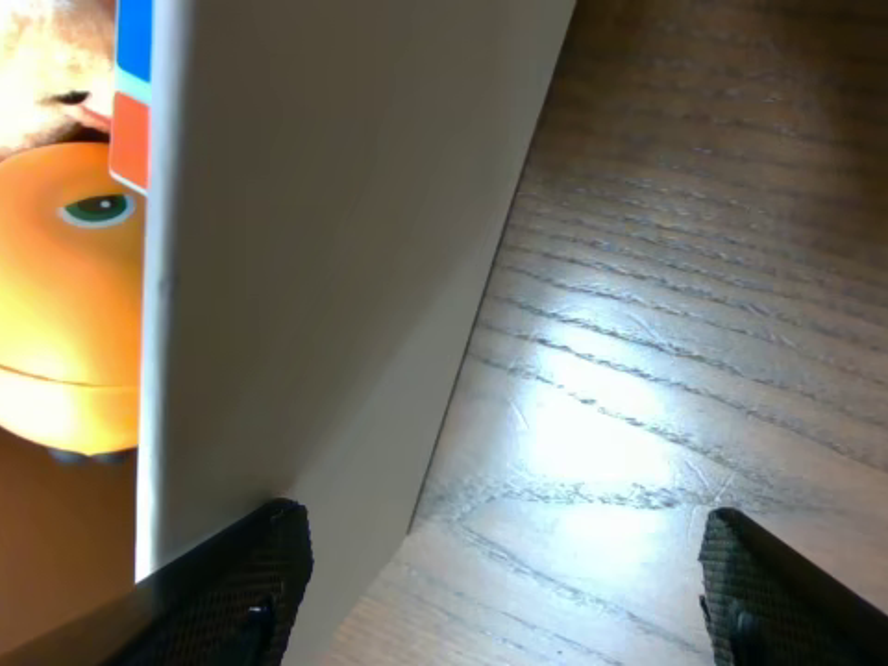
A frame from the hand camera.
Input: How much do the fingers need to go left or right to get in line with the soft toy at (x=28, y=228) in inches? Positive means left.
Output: +3.5
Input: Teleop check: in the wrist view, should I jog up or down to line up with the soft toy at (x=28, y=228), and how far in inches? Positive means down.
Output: -1.7
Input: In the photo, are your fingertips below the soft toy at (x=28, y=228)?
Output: yes
